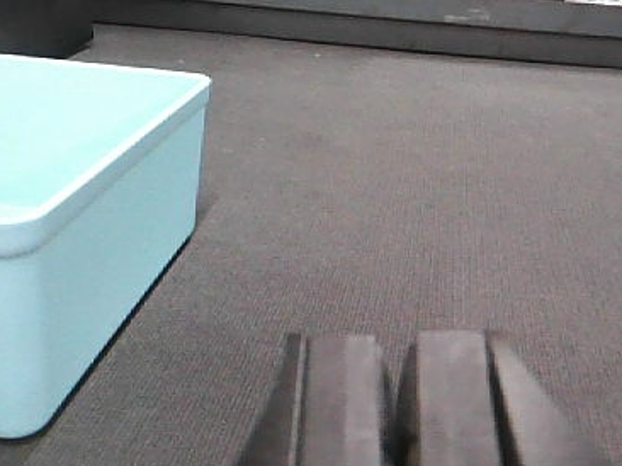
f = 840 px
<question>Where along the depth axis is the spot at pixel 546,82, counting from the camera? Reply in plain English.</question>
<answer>The spot at pixel 546,82 has a depth from the camera of 91.5 centimeters.</answer>
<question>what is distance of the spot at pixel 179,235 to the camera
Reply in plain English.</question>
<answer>The depth of the spot at pixel 179,235 is 49.8 centimeters.</answer>
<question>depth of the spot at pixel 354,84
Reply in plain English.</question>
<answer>Measured from the camera, the spot at pixel 354,84 is 88.5 centimeters away.</answer>
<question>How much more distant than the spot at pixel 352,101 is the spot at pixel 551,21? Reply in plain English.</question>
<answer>The additional distance from the camera to the spot at pixel 551,21, beyond the spot at pixel 352,101, is 15.0 centimeters.</answer>
